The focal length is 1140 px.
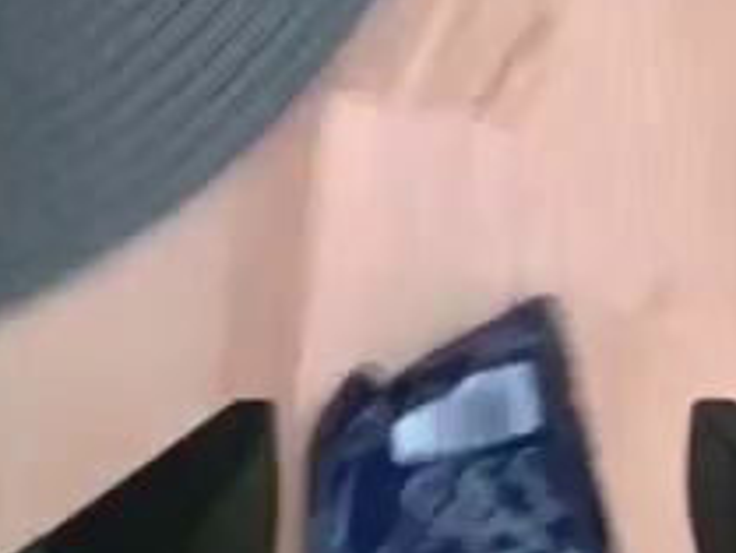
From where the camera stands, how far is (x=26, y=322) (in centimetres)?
19.8

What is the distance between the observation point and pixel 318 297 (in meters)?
0.211

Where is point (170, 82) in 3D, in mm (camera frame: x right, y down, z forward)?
(-36, -36, 210)

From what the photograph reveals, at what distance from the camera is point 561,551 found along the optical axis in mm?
207

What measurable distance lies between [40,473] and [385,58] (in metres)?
0.100

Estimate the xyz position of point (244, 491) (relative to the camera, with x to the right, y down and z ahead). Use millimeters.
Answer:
(-9, 16, 88)

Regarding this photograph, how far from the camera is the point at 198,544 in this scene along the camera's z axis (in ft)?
0.252

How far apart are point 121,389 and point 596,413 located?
9.1 centimetres

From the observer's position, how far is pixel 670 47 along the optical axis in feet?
0.786

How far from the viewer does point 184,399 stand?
7.97 inches

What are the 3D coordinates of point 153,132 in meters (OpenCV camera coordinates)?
(-0.039, -0.026, 0.208)

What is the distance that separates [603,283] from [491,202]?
1.10 inches

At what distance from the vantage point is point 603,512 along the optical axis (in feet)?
0.709

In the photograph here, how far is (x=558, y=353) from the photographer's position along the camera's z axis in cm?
21.8

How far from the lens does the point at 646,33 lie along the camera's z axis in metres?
0.239

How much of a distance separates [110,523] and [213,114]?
14.1 centimetres

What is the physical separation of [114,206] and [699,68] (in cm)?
12.5

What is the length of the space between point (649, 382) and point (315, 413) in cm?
6.8
